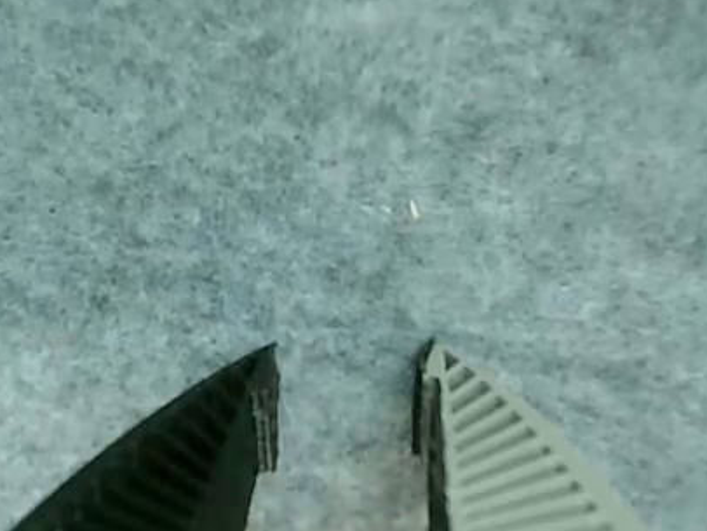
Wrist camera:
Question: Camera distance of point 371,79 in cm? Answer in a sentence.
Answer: From where the picture was taken, point 371,79 is about 10.7 centimetres away.

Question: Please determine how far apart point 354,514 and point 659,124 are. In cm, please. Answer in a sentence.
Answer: Point 354,514 and point 659,124 sit about 7.4 centimetres from each other.

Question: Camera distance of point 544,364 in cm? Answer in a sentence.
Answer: The z-distance from the camera to point 544,364 is 12.1 centimetres.

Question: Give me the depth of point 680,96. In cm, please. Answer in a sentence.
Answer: Seen from the camera, point 680,96 lies at a depth of 11.1 centimetres.

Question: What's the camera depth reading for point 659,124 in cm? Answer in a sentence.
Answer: The estimated depth of point 659,124 from the camera is 11.2 centimetres.

